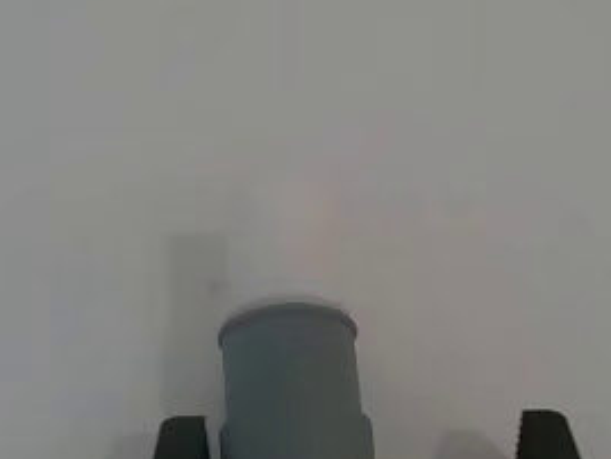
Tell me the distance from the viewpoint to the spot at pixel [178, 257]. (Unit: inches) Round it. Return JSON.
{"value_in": 8}
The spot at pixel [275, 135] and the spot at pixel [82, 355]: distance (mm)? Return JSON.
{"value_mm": 69}
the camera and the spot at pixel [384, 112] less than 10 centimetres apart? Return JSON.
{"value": false}
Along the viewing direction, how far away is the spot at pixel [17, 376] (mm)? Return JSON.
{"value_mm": 189}
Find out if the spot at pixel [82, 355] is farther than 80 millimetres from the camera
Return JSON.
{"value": true}
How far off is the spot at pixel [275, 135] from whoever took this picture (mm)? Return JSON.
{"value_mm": 218}
